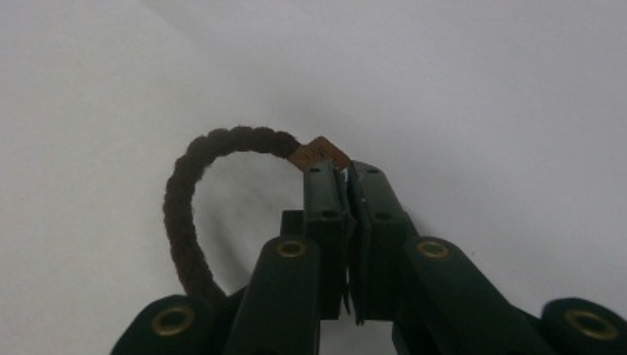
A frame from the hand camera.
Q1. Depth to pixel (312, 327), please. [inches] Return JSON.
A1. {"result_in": 2.1}

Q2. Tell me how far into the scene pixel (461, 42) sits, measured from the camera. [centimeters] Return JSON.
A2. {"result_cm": 17.2}

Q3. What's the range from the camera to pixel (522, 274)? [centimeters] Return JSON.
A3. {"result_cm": 13.1}

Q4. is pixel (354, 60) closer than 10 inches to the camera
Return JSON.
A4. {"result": true}

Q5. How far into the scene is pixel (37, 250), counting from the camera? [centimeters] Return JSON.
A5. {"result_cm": 12.5}

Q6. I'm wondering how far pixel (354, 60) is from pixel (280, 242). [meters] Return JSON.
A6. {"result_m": 0.116}

